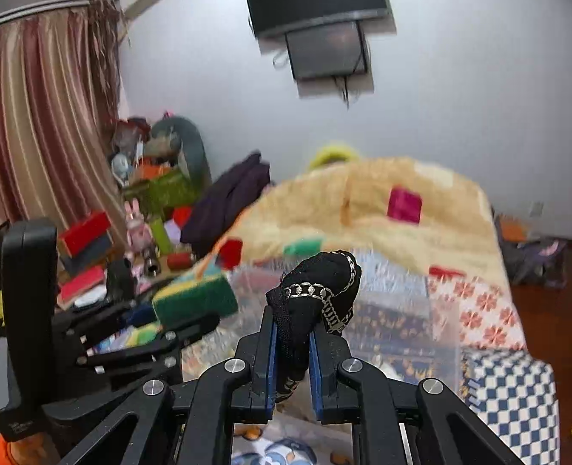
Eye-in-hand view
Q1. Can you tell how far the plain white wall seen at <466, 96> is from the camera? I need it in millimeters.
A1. The camera is 977 mm from the plain white wall seen at <466, 96>.

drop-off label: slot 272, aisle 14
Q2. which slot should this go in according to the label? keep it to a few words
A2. slot 272

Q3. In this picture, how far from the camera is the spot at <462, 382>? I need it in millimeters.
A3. That's 199 mm.

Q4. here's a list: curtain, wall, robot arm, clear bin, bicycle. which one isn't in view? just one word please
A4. bicycle

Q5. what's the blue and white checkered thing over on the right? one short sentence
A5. it's a piece of checkered fabric.

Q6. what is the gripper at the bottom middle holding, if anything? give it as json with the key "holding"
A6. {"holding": "black fabric with a white pattern"}

